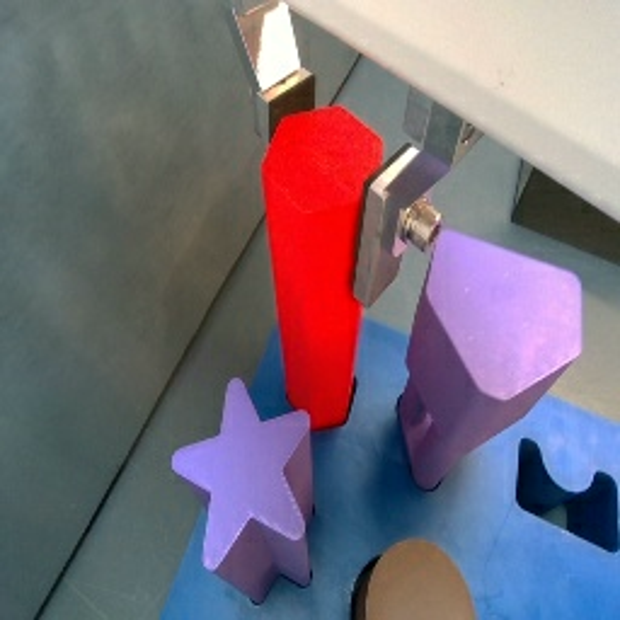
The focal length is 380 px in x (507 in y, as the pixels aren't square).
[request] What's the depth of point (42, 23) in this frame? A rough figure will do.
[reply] about 0.25 m
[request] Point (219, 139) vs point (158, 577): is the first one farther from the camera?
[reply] yes
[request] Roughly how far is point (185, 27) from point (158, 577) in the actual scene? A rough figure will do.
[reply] about 0.31 m
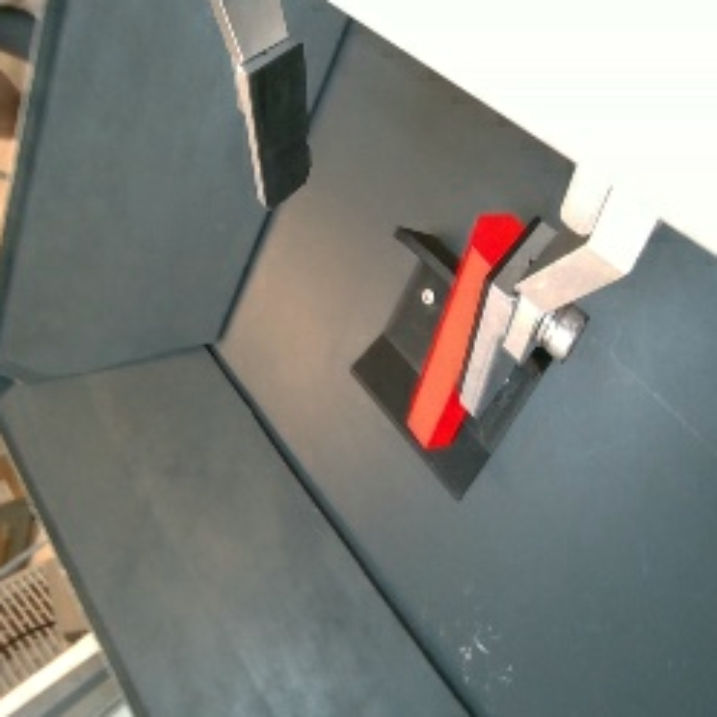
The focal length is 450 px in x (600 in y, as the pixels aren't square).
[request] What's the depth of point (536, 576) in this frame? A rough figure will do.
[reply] about 0.36 m
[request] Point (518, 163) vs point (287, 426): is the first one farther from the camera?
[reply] no
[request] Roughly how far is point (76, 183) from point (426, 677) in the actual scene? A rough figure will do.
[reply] about 0.46 m
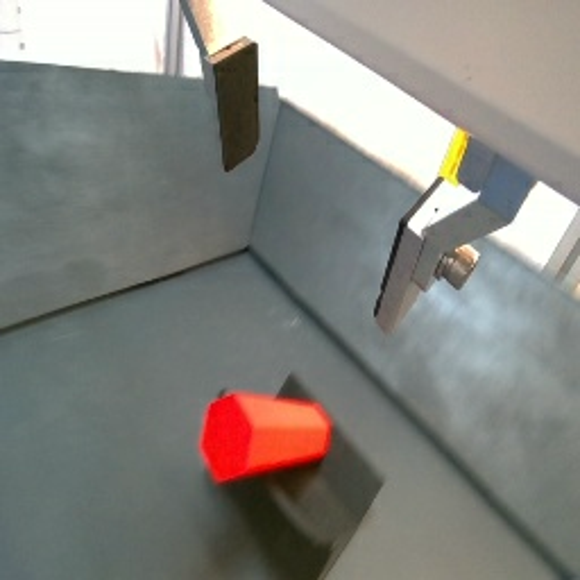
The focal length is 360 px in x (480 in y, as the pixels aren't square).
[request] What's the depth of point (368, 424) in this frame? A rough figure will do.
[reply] about 0.40 m
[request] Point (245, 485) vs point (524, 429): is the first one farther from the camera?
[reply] no
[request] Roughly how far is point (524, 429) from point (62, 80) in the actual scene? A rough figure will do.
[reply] about 0.60 m
